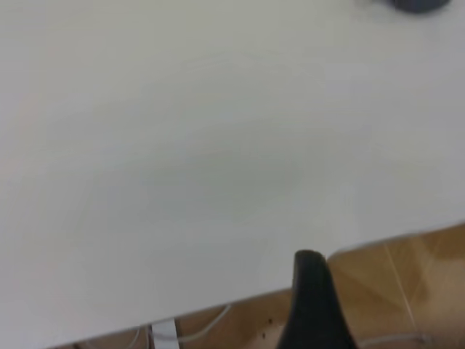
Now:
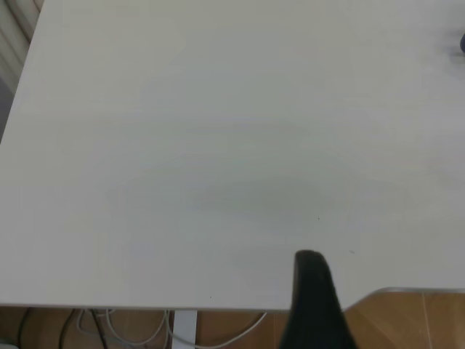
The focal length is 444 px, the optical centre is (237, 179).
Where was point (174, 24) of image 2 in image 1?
[67, 29]
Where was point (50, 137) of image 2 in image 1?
out of view
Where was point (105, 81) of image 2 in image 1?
[6, 107]
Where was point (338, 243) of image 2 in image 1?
[285, 219]
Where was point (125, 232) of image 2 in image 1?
[66, 262]
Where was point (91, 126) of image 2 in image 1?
[3, 159]
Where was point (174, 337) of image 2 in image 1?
[156, 337]
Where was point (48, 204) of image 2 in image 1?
out of view
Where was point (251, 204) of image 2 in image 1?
[191, 202]
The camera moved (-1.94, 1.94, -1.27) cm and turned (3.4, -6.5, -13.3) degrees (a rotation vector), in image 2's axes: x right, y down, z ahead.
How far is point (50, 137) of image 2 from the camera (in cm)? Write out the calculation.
Same point in image 1: out of view, so can't triangulate
Depth ~ 55.7 cm
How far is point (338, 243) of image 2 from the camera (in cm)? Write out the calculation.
Same point in image 1: (285, 219)
Lens distortion: small
With the camera's turn undone = (285, 219) rotated by (-3.4, 6.5, 13.3) degrees = (323, 263)
Parallax in y = 263 - 243 = 20 px
Pixels from centre = 263 - 179 = 84 px
Depth = (focal length * move down - pixels from centre * move ahead) / parallax = (444 * 1.94 - 84 * (-1.27)) / 20 = (861.36 - (-106.68)) / 20 = 968.04 / 20 = 48.4 cm
